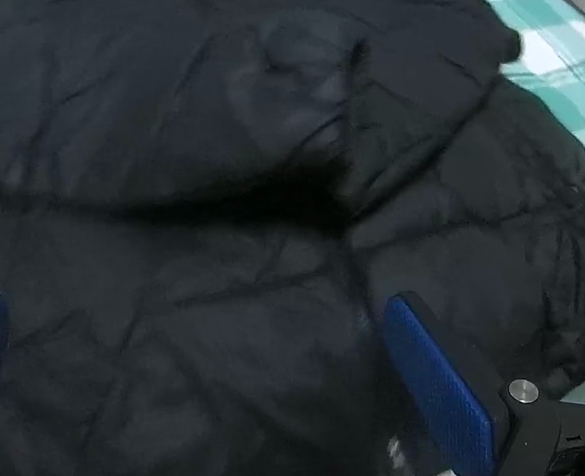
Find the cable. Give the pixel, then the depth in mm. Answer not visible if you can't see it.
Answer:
not visible
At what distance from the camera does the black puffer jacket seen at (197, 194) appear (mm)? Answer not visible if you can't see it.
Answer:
205mm
